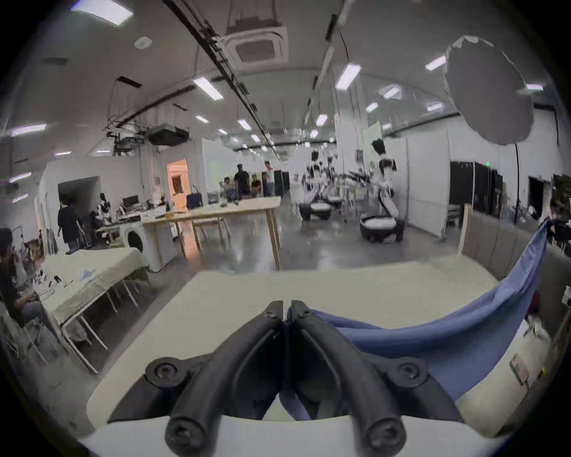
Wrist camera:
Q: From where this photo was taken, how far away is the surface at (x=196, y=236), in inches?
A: About 111 in.
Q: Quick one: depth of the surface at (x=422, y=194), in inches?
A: Roughly 92 in from the viewpoint.
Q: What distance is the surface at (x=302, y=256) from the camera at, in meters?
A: Its depth is about 2.23 m.
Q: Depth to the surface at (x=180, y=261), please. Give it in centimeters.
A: That's 228 cm.
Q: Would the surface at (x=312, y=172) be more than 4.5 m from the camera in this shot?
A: No
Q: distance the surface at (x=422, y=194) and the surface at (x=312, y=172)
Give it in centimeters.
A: Roughly 226 cm in a straight line.
